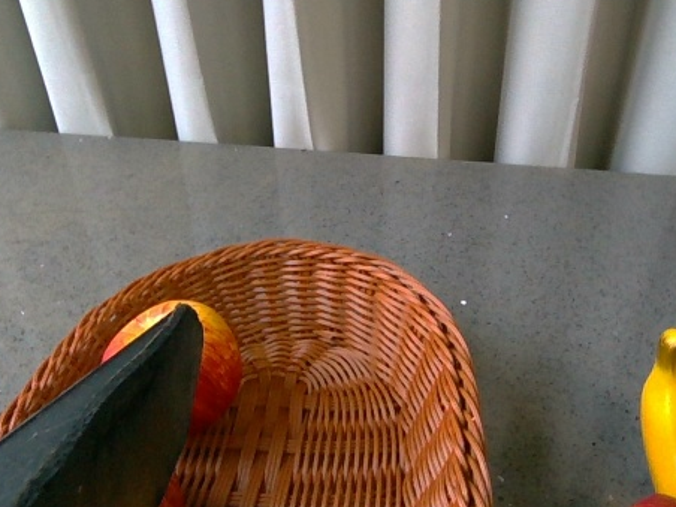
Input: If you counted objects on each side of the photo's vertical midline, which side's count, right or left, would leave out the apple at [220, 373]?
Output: right
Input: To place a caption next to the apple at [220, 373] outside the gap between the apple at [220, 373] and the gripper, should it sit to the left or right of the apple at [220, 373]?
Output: left
